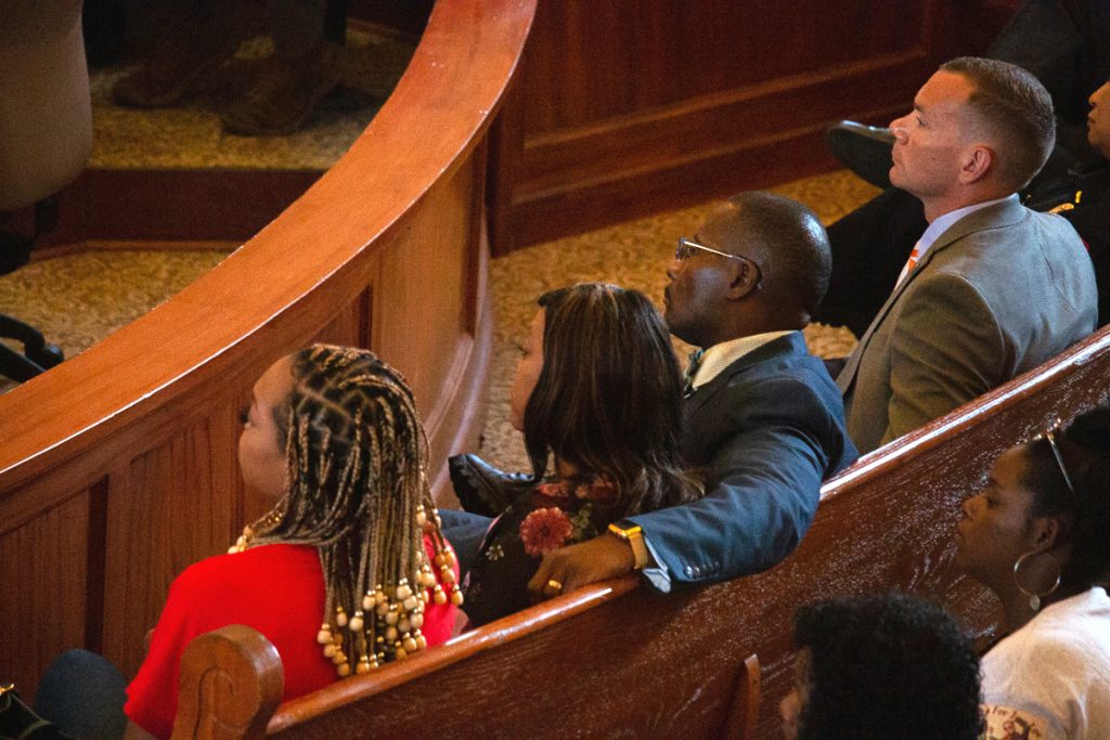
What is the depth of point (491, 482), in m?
12.06
